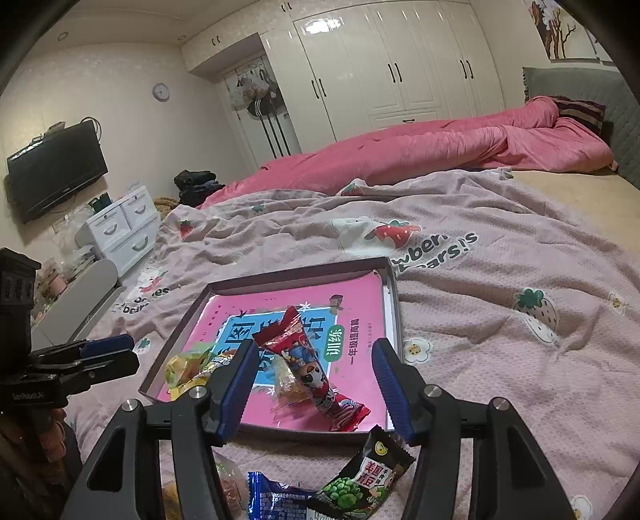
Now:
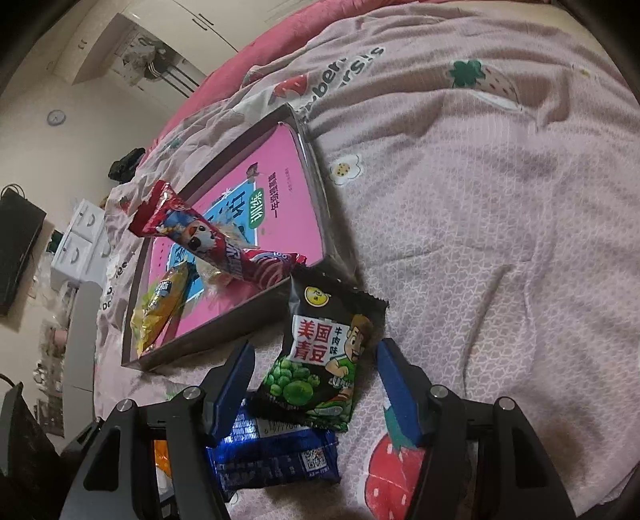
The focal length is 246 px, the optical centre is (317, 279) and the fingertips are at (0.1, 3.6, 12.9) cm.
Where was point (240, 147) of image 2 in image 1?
[331, 272]
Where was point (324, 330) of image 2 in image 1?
[378, 469]
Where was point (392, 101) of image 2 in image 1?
[470, 306]
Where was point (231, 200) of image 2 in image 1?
[310, 318]
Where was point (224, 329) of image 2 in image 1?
[285, 436]
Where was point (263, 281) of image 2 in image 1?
[338, 420]
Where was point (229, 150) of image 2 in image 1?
[320, 269]
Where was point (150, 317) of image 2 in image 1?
[199, 378]
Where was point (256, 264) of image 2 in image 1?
[341, 407]
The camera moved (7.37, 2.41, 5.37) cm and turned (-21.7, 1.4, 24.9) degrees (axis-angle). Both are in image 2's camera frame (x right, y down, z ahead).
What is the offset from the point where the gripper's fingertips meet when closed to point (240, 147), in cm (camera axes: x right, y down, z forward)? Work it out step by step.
Same point in image 1: (331, 272)
Lens distortion: too large to triangulate
Estimated depth ≈ 26.5 cm
Right of the camera ≈ -9.6 cm
Down from the camera ≈ -16.5 cm
From the fingertips = (right, down, depth) − fingertips = (-9.6, -16.5, 26.5) − (0.1, 3.6, 12.9) = (-9.7, -20.1, 13.6) cm
Between the fingers? no
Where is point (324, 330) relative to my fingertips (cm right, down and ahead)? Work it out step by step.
Same point in image 1: (378, 469)
Lens distortion: too large to triangulate
Estimated depth ≈ 10.6 cm
Right of the camera = (x − centre x) × depth ÷ focal length = (324 − 317) × 10.6 ÷ 246 = 0.3 cm
Down from the camera = (y − centre y) × depth ÷ focal length = (330 − 279) × 10.6 ÷ 246 = 2.2 cm
From the fingertips = (right, down, depth) − fingertips = (0.3, 2.2, 10.6) − (0.1, 3.6, 12.9) = (0.2, -1.4, -2.3) cm
Between the fingers? no
